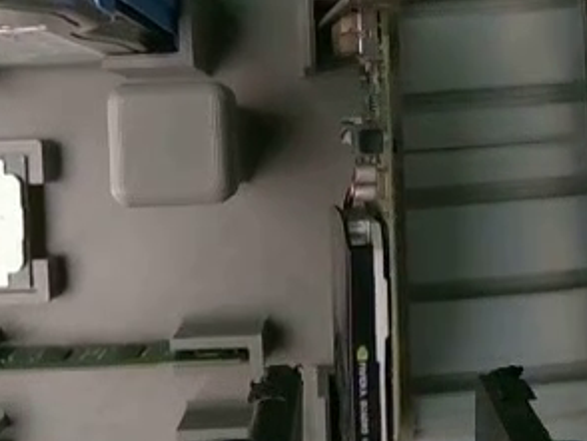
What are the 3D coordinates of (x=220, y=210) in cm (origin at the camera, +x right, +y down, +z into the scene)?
(-2.9, -0.5, 32.8)

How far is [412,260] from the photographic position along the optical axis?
0.332 meters

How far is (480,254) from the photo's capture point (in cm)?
32.9

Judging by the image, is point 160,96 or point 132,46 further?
point 132,46

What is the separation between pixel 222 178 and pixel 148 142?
0.019 metres

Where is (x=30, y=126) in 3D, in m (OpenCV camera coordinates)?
(-0.107, -0.039, 0.328)

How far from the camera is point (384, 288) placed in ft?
0.821

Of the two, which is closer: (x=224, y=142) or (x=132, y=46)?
(x=224, y=142)

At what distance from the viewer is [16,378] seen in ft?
1.111

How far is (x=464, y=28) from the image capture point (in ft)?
1.050

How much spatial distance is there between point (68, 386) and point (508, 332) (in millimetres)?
185

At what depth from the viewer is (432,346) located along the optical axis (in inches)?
13.16

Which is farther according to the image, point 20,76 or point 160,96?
point 20,76

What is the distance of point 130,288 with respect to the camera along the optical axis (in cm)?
33.3

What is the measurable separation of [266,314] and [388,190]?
10.7 cm

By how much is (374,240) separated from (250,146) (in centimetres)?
9.5

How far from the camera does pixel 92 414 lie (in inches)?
13.34

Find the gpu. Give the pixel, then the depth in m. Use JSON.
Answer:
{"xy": [370, 270], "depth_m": 0.249}
